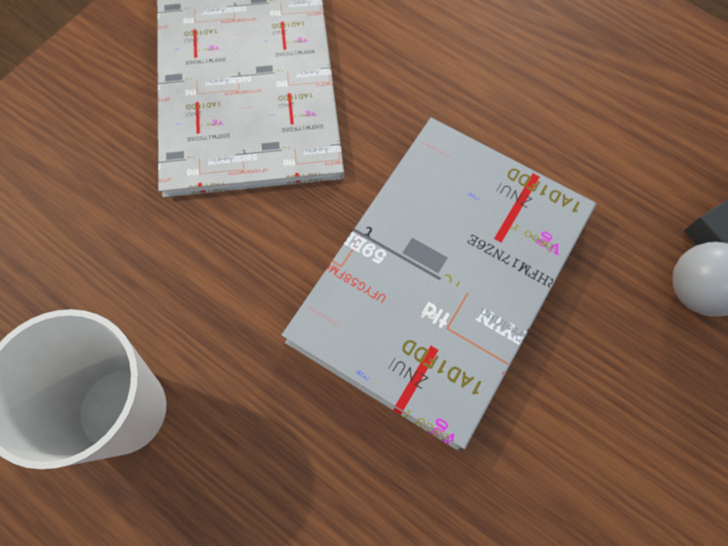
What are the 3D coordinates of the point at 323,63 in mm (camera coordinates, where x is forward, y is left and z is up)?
(447, 30, 156)

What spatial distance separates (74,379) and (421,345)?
20.5 centimetres

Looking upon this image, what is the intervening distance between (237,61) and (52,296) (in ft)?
0.694

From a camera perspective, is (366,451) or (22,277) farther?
(22,277)

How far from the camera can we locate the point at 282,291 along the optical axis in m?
0.394

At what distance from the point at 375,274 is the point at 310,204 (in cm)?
7.6

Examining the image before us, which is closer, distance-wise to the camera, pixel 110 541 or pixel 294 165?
pixel 110 541

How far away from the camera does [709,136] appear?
1.446ft

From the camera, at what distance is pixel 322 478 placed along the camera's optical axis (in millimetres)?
354

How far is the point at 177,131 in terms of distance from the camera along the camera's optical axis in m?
0.425

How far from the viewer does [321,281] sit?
37.6cm

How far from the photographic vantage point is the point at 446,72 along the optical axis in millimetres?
458

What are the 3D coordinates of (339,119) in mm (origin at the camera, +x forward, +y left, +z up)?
(441, 18, 113)

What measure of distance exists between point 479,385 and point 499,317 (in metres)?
0.045

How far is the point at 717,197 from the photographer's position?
16.64 inches

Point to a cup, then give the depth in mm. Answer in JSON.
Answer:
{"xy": [74, 392], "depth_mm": 354}

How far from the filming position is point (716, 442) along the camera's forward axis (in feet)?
1.194
